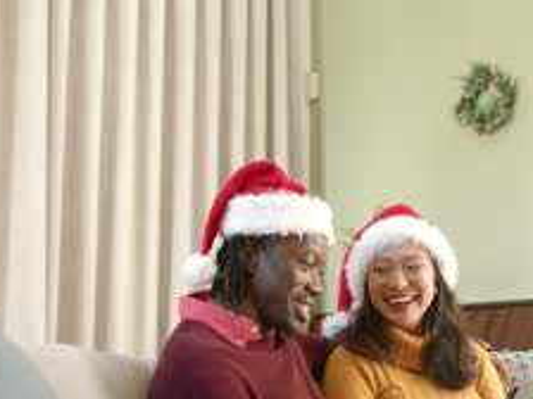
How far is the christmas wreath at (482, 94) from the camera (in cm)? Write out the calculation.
Edge pixels: (485, 63), (485, 134)
Real size ≈ 28.6 cm
Size in the image = 134 - 63 = 71 px
Focal length ≈ 1200 px
Depth = focal length · real size / size in the image = 1200 · 28.6 / 71 = 483.4 cm
